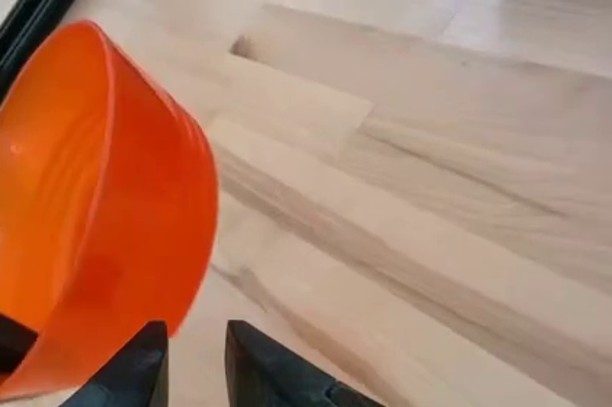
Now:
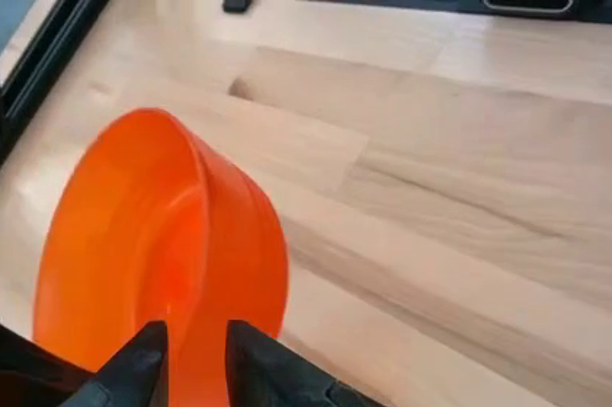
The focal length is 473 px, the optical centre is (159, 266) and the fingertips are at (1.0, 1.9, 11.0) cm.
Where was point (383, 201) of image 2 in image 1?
[382, 170]
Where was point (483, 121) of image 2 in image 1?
[490, 92]
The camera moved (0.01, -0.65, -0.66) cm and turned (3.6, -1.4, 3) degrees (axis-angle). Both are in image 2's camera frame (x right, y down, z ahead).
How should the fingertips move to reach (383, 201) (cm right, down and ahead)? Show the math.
Match in image 1: (382, 170)
Lens distortion: small
Corrected for the turn = (382, 170) rotated by (-3.6, 1.4, -3) degrees = (389, 188)
Parallax in y = 188 - 201 = -13 px
Pixels from centre = 188 - 266 = -78 px
Depth = (focal length * move down - pixels from centre * move ahead) / parallax = (473 * (-0.65) - (-78) * (-0.66)) / (-13) = (-307.45 - 51.48) / (-13) = -358.93 / (-13) = 27.6 cm
Right of the camera = (x - centre x) * depth / focal length = (383 - 159) * 27.6 / 473 = 13.1 cm
Down from the camera = (y - centre y) * depth / focal length = (201 - 266) * 27.6 / 473 = -3.8 cm
From the fingertips = (right, down, depth) - fingertips = (13.1, -3.8, 27.6) - (1.0, 1.9, 11.0) = (12.1, -5.7, 16.6) cm
Would closing now pinch that exact spot? no
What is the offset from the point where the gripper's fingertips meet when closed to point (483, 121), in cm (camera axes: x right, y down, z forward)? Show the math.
Match in image 1: (490, 92)
Lens distortion: small
Corrected for the turn = (490, 92) rotated by (-3.6, 1.4, -3) degrees = (491, 105)
Parallax in y = 105 - 121 = -16 px
Pixels from centre = 105 - 266 = -161 px
Depth = (focal length * move down - pixels from centre * move ahead) / parallax = (473 * (-0.65) - (-161) * (-0.66)) / (-16) = (-307.45 - 106.26) / (-16) = -413.71 / (-16) = 25.9 cm
Right of the camera ~ 18.0 cm
Down from the camera ~ -8.0 cm
From the fingertips = (right, down, depth) - fingertips = (18.0, -8.0, 25.9) - (1.0, 1.9, 11.0) = (17.0, -9.9, 14.9) cm
Would closing now pinch that exact spot? no
